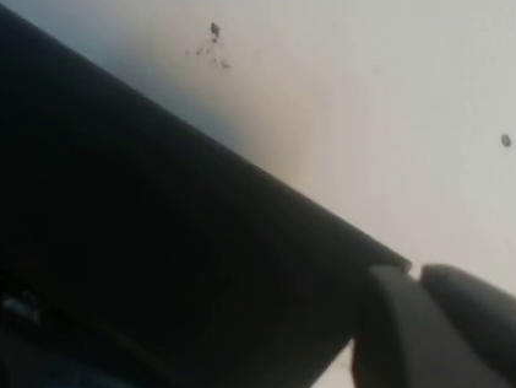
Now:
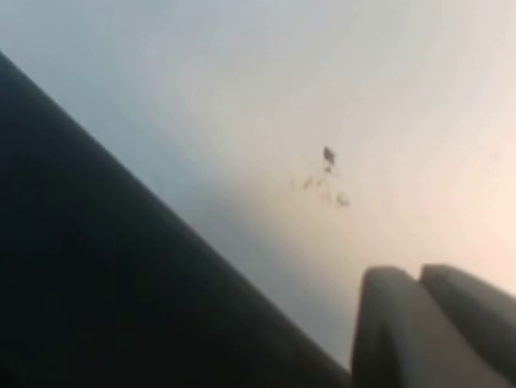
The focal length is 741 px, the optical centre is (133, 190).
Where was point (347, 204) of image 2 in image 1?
[229, 67]
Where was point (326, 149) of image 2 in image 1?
[213, 24]
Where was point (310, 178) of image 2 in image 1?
[201, 47]
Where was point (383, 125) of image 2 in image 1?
[254, 4]
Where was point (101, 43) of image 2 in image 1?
out of view
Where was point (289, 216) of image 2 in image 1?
[185, 79]
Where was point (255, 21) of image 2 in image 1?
out of view
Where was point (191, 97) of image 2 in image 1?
out of view
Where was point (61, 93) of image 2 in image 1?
out of view
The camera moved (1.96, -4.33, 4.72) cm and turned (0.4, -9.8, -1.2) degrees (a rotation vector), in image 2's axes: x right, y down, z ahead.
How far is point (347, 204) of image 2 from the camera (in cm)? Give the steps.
Same point in image 1: (229, 67)
Lens distortion: small
Corrected for the turn = (229, 67) rotated by (-0.4, 9.8, 1.2) degrees = (365, 71)
Parallax in y = 71 - 204 = -133 px
Pixels from centre = 71 - 190 = -119 px
Depth = (focal length * move down - pixels from centre * move ahead) / parallax = (741 * (-4.33) - (-119) * 4.72) / (-133) = (-3208.53 - (-561.68)) / (-133) = -2646.85 / (-133) = 19.9 cm
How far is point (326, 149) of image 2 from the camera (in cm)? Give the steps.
Same point in image 1: (213, 24)
Lens distortion: small
Corrected for the turn = (213, 24) rotated by (-0.4, 9.8, 1.2) degrees = (348, 27)
Parallax in y = 27 - 149 = -122 px
Pixels from centre = 27 - 190 = -163 px
Depth = (focal length * move down - pixels from centre * move ahead) / parallax = (741 * (-4.33) - (-163) * 4.72) / (-122) = (-3208.53 - (-769.36)) / (-122) = -2439.17 / (-122) = 20.0 cm
